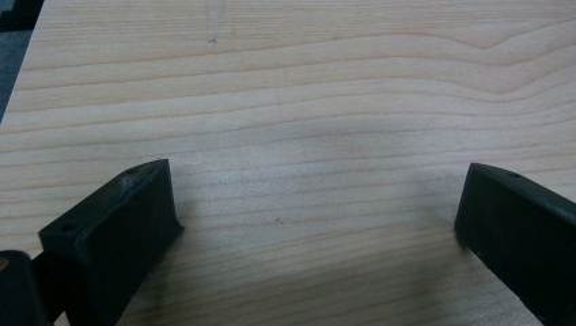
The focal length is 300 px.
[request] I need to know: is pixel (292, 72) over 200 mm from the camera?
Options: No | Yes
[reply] No
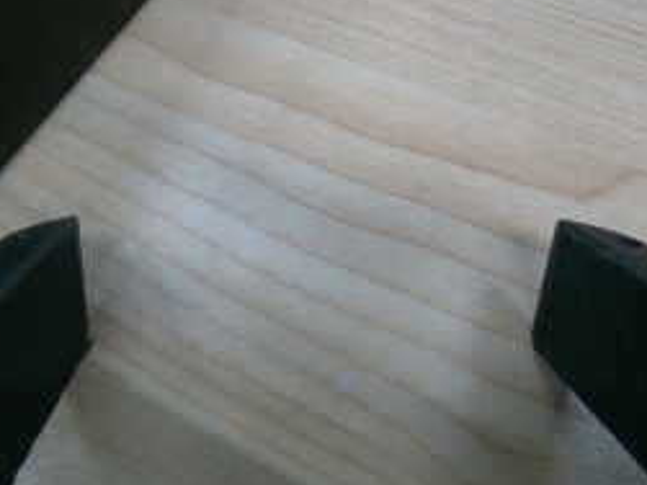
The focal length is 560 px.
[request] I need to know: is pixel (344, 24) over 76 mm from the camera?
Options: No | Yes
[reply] Yes
